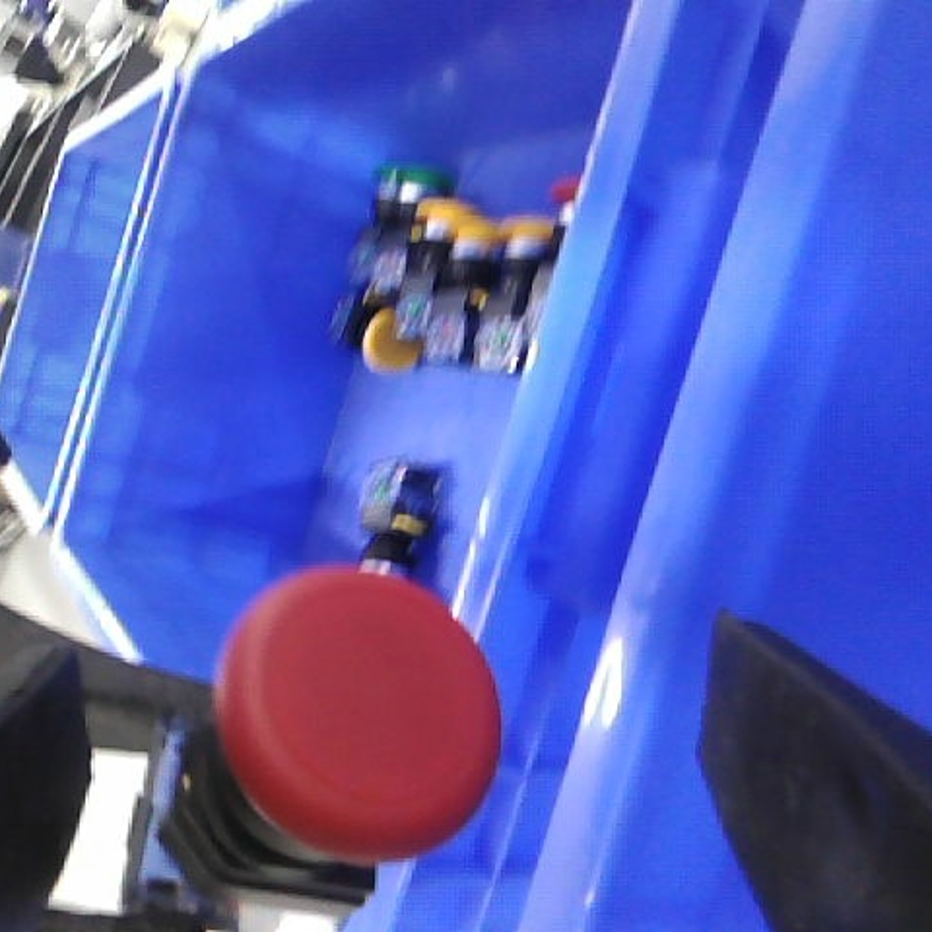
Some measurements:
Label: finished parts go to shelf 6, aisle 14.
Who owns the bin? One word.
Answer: Unknown
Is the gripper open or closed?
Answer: It is open
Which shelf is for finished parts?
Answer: Shelf 6
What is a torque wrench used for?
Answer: It tightens bolts or nuts to a set torque.
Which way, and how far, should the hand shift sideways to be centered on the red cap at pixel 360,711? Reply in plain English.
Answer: I'd say 0.4 centimeters left.
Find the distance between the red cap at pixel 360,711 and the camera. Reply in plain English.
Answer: Maybe 12.5 centimeters.
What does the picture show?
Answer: A large red push button is in the foreground by blue plastic bins, one of which holds more push buttons with yellow, green and red tops.
